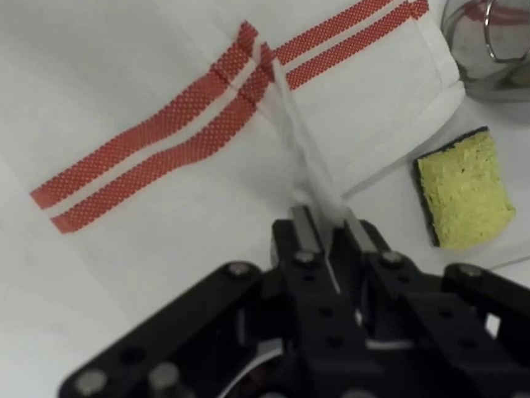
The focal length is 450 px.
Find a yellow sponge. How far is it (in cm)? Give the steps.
Pixel: (465, 190)
Opposite edges: (448, 143), (479, 244)
Span in pixels = √((479 - 448)² + (244 - 143)²) = 106 px
Actual span ≈ 6.9 cm
Distance = focal length × actual span / span in pixels = 450 × 6.9 / 106 = 29.3 cm
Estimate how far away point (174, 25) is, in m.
0.235
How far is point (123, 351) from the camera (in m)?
0.090
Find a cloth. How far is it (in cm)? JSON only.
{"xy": [193, 206], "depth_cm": 25.7}
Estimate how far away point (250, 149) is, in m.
0.255
